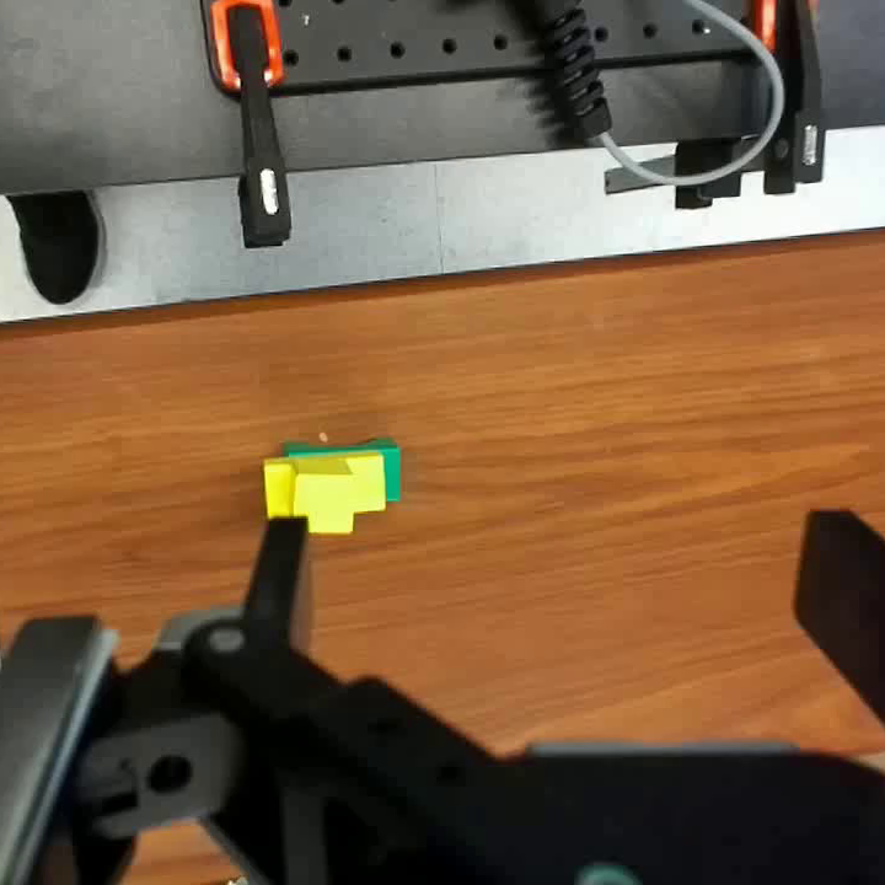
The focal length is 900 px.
What's the actual width across the yellow blocks? Measure in inches. Leave out the unit.
Answer:
1.6
Please compute the straight-line distance between the green block located at (393, 475) and the black bench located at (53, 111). Measure in inches. Leave out the unit.
Answer:
10.0
The yellow blocks — real length? Measure in inches. Leave out the unit.
Answer:
2.5
